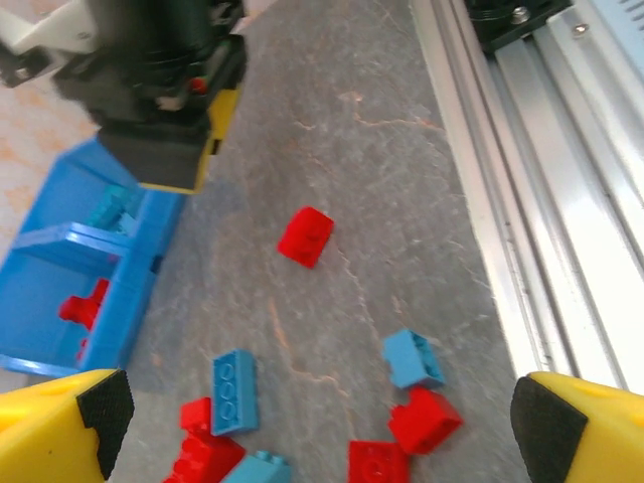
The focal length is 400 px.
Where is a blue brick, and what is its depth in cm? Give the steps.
Position in the image: (408, 352)
Opposite edges: (401, 331), (419, 385)
Size in the image = sqrt((419 - 401)^2 + (385 - 331)^2) = 57 px
Physical size: about 3.3 cm
Distance from the camera = focal length * physical size / size in the image = 400 * 3.3 / 57 = 23.2 cm
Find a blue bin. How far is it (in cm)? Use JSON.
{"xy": [58, 257], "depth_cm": 53.9}
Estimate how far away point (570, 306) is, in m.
0.229
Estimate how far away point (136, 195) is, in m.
0.583
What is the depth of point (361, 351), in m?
0.295
